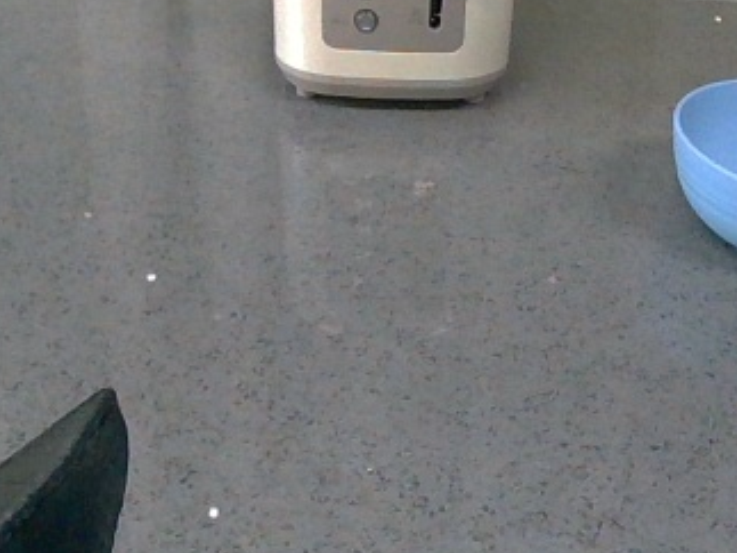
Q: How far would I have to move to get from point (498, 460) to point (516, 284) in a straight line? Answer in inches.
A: 4.5 in.
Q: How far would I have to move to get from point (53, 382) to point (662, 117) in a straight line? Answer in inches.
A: 16.2 in.
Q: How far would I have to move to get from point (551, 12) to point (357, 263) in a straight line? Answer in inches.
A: 16.3 in.
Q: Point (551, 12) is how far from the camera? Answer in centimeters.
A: 76.0 cm.
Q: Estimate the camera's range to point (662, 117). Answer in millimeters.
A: 586 mm.
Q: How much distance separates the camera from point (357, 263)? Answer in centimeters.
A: 44.7 cm.
